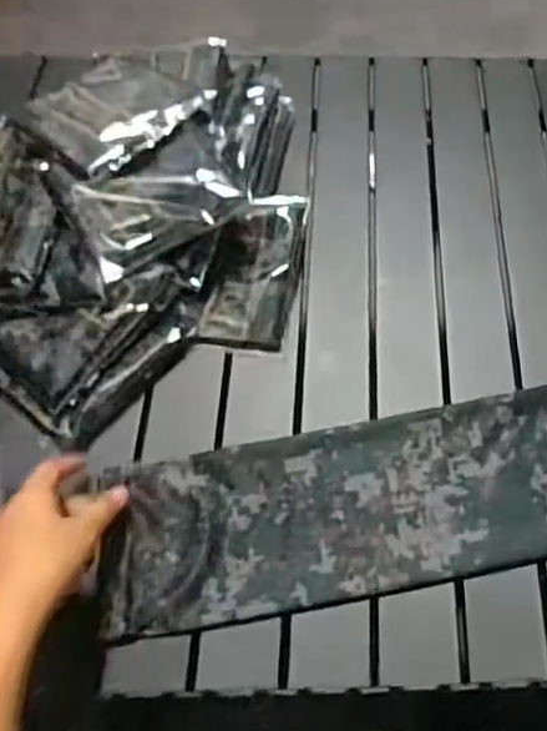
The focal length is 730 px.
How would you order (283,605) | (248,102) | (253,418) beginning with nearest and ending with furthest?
(283,605) → (253,418) → (248,102)

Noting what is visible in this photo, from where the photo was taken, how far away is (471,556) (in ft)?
1.703

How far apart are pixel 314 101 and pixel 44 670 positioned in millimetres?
537

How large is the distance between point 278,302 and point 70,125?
0.227m

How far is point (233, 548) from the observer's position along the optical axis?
546 mm

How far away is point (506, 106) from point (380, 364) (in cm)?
32.1

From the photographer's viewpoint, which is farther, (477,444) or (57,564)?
(477,444)

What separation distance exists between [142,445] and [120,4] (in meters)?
1.430

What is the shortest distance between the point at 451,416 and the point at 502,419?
4.0 centimetres

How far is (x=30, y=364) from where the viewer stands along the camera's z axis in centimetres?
58.5

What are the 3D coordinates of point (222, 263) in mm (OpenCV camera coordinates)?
(-41, -89, 627)

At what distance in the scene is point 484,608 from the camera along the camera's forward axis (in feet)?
1.683

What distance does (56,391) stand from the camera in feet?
1.916

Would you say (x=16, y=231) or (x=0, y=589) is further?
(x=16, y=231)

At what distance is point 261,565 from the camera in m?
0.540

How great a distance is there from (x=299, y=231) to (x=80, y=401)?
21.7 centimetres

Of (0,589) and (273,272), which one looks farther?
(273,272)

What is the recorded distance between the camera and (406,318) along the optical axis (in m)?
0.610

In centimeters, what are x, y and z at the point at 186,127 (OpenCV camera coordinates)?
(-7.5, -20.7, 62.7)

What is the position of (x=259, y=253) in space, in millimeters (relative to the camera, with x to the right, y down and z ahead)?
(-10, -97, 625)

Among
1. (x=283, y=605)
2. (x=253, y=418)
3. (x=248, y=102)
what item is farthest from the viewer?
(x=248, y=102)

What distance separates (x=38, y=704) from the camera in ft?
1.776

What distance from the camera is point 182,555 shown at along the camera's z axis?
54.5cm
